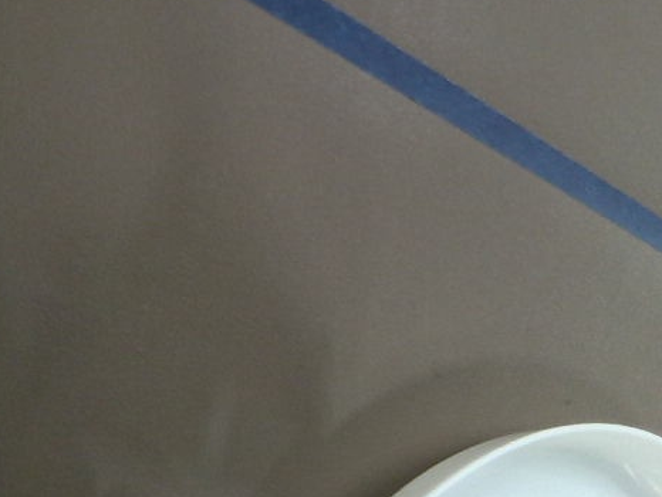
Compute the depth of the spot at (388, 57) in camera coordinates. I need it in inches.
6.4 in.
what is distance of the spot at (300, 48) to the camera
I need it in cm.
15.0 cm.
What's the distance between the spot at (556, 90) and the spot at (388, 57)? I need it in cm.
5.5 cm.
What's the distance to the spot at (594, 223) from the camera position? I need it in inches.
7.8 in.
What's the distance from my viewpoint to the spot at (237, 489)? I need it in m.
0.148 m.
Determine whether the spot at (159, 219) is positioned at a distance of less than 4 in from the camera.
No.
